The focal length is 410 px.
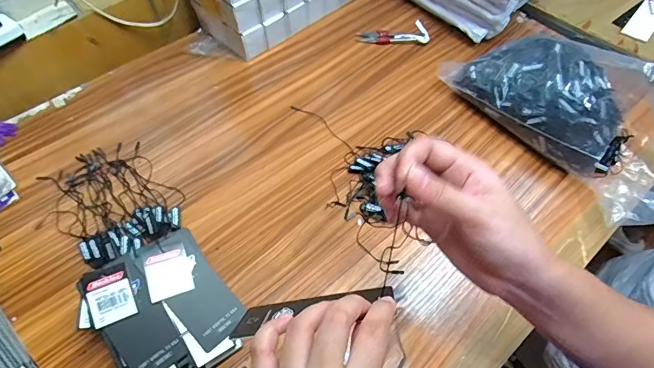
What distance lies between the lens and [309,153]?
515mm

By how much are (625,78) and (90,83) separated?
2.299 feet

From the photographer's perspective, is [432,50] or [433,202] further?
[432,50]

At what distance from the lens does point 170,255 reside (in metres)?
0.396

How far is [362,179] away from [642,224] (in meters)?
0.303

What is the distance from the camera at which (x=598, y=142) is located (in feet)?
1.508

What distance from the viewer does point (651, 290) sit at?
2.481 feet

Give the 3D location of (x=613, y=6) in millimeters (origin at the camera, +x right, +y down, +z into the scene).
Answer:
(483, -298, 667)

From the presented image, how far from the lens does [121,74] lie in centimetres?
60.7

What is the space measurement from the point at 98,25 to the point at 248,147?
0.918 feet

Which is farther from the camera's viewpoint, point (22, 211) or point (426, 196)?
point (22, 211)

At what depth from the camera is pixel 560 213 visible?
45.5cm

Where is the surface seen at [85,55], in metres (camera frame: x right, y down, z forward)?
(-0.334, -0.178, 0.596)

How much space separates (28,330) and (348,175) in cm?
35.2

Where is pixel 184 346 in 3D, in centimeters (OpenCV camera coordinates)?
(-12.5, 14.3, 36.8)

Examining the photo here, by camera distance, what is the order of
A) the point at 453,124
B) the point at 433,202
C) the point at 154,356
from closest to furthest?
the point at 433,202 → the point at 154,356 → the point at 453,124

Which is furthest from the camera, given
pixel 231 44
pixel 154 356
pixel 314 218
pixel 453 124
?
pixel 231 44

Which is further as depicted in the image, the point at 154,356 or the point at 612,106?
the point at 612,106

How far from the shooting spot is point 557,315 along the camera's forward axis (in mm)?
267

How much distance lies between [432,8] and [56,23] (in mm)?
531

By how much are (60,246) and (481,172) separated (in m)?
0.434

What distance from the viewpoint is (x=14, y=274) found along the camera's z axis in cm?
43.0

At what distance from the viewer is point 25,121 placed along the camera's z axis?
0.558 meters
